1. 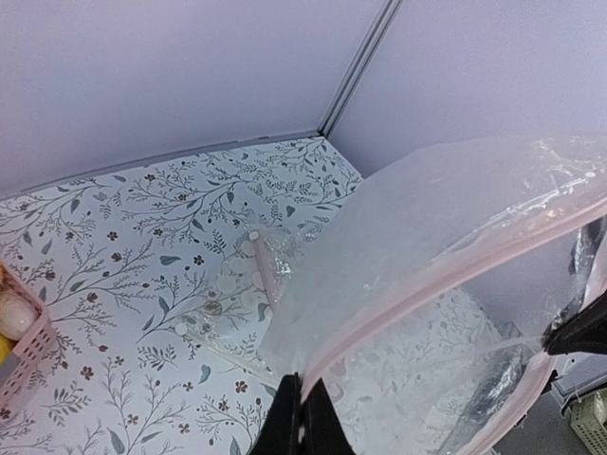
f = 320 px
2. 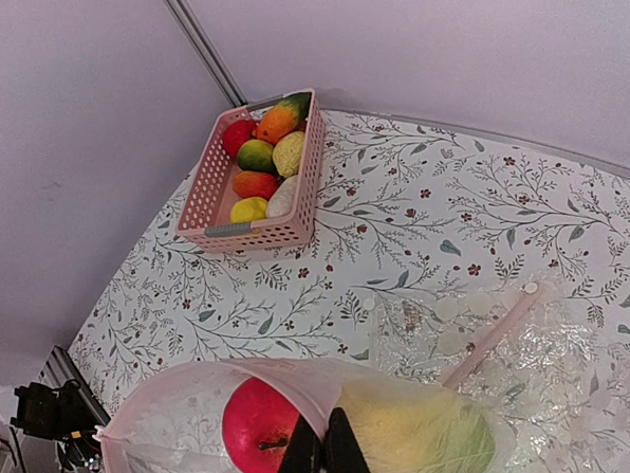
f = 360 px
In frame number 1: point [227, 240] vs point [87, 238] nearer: Point [87, 238]
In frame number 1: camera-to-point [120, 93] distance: 44.3 centimeters
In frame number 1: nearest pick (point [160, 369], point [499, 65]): Point [160, 369]
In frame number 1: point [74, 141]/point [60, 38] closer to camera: Point [60, 38]
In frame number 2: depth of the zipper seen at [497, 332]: 37.1 centimeters
